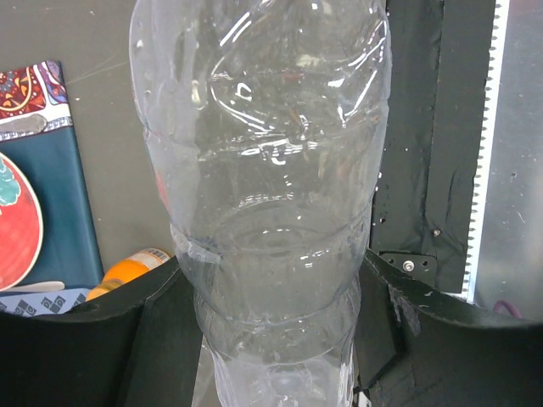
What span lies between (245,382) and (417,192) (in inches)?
13.92

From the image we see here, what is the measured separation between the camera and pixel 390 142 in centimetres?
39.9

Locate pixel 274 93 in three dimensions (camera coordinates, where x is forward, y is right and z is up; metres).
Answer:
(0.103, 0.000, 0.034)

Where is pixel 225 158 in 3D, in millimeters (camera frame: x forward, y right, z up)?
(104, -16, 14)

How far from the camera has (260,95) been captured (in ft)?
0.337

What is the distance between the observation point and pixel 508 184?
15.05 inches

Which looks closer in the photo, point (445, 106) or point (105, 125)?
point (445, 106)

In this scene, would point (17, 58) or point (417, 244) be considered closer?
point (417, 244)

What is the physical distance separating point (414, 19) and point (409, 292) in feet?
1.286

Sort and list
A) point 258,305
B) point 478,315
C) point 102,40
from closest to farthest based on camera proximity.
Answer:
1. point 478,315
2. point 258,305
3. point 102,40

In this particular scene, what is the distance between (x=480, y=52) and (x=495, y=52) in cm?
1.6

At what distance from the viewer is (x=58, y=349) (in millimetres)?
47

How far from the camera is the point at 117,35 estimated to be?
0.429m

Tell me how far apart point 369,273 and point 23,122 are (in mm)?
544

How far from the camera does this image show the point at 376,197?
1.350ft

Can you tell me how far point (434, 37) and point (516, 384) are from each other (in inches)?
16.48

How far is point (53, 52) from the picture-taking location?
0.447m

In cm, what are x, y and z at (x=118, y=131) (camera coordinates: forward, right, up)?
(45.0, -21.5, 10.0)

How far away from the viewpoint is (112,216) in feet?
1.538

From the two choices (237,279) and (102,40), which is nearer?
(237,279)

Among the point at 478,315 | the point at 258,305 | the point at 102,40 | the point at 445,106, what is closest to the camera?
the point at 478,315

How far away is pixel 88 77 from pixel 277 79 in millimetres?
447

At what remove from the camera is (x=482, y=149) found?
1.251 ft
